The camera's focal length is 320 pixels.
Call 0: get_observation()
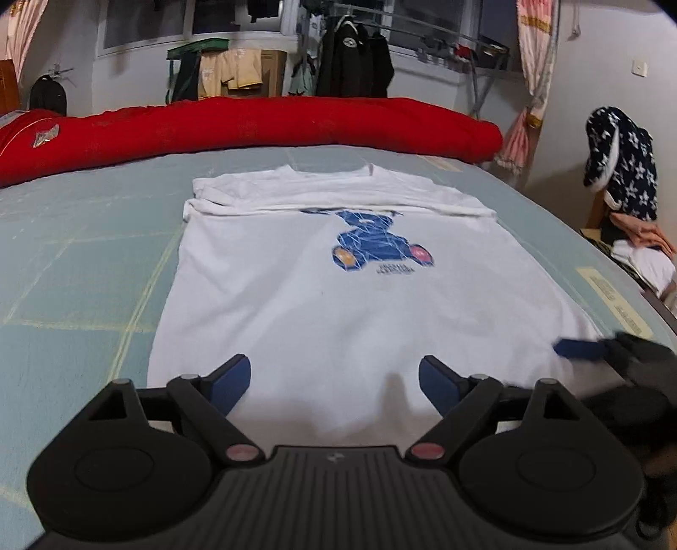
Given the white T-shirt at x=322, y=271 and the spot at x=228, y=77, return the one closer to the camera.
white T-shirt at x=322, y=271
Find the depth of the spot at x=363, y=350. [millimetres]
198
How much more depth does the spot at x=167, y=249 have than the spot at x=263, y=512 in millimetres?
235
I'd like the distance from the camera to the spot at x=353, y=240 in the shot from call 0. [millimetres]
313
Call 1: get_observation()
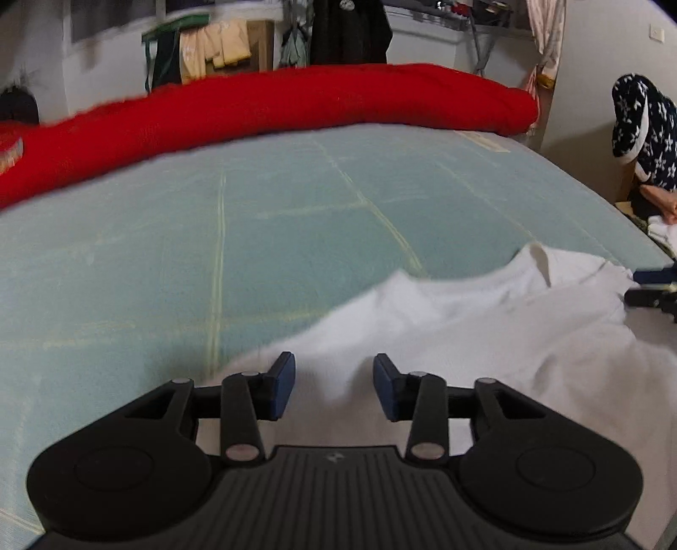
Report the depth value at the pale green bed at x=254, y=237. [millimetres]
247
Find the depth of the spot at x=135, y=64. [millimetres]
1331
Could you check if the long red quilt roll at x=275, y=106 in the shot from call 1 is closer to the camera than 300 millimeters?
no
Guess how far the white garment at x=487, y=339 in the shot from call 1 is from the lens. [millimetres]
174
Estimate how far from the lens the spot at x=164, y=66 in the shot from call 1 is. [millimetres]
1109
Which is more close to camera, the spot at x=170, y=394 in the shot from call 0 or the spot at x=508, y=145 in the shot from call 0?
spot at x=170, y=394 in the shot from call 0
